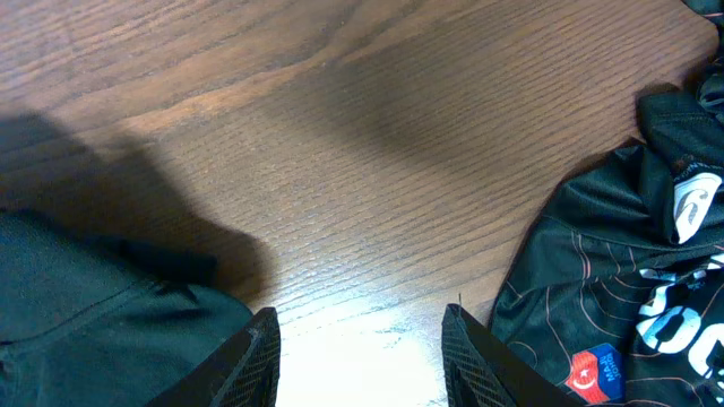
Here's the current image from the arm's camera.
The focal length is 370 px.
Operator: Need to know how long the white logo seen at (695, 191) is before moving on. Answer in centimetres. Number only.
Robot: 3.2
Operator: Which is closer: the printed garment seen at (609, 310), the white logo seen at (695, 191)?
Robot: white logo
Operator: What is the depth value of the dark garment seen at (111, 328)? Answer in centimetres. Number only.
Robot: 20.9
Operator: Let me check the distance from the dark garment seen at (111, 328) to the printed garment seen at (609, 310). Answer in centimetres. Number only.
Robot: 30.0
